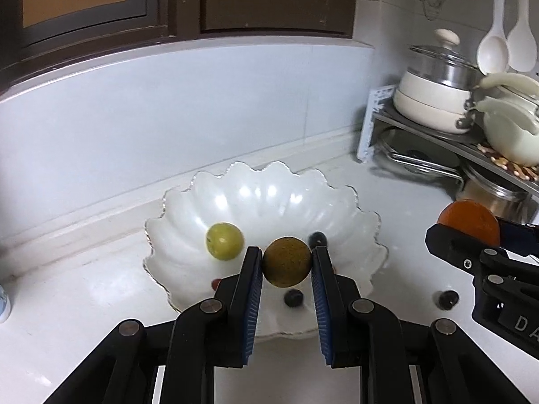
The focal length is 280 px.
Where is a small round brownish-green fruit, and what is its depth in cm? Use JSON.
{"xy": [287, 262], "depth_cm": 10.9}
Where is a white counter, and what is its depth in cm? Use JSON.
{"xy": [66, 310], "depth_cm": 24.0}
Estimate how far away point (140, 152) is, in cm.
34.4
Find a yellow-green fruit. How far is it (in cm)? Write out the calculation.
Position in the image: (223, 241)
Edges: (205, 241), (244, 241)
Size in the image = 244 - 205 = 39 px
True size ≈ 4.8 cm
Distance = focal length · true size / size in the image = 280 · 4.8 / 39 = 34.5 cm
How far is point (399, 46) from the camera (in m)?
0.569
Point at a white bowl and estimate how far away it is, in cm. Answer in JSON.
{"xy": [182, 207], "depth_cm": 35.5}
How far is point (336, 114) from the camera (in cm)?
55.8
